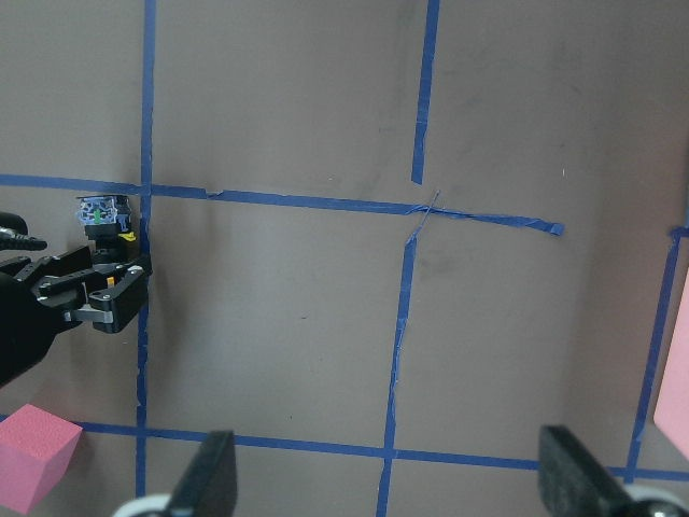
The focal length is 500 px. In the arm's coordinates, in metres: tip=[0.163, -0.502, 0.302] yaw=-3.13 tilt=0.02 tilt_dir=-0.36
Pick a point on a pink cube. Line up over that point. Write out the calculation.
Pink cube: at (37, 441)
Where the gripper would land: (368, 291)
Offset right in the picture ≈ -0.302 m
Offset up in the picture ≈ -0.126 m
Picture right, in the arm's axes = (cos(yaw), sin(yaw)) = (cos(-3.13), sin(-3.13)) = (-1.000, -0.012)
Picture up, in the arm's axes = (-sin(yaw), cos(yaw)) = (0.012, -1.000)
Move = offset right · picture right + offset up · picture up = -0.302 · (-1.000, -0.012) + (-0.126) · (0.012, -1.000) = (0.300, 0.130) m
Target = tip + move = (0.163, -0.502) + (0.300, 0.130) = (0.463, -0.372) m
Length of the move = √(0.300² + 0.130²) = 0.327 m
Lined up to begin with (within 0.02 m)? 0.327 ≥ 0.02, so no
